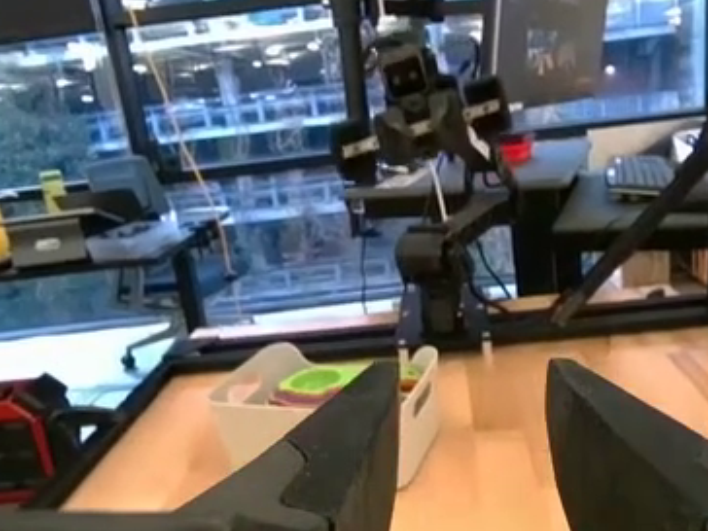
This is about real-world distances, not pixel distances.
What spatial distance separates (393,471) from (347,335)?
77.8 cm

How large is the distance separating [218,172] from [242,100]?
0.414 meters

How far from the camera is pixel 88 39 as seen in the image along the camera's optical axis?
11.427 feet

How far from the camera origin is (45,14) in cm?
338.9

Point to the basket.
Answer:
(294,415)

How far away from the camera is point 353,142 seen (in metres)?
0.670

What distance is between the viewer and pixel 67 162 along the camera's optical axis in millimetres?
3642

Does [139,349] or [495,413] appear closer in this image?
[495,413]

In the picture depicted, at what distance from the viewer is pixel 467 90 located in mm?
657

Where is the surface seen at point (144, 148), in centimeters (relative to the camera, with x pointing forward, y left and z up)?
(359.1, 114.2, 64.2)

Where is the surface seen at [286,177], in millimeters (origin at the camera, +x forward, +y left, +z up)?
(3563, 364, 486)

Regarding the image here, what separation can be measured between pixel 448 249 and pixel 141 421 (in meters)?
0.411

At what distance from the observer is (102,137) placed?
3603 millimetres

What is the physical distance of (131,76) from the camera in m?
3.518

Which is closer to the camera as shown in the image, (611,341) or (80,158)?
(611,341)

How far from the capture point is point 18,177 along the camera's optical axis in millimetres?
3672

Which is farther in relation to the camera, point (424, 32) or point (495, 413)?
point (424, 32)

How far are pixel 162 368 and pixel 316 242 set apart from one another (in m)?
2.793
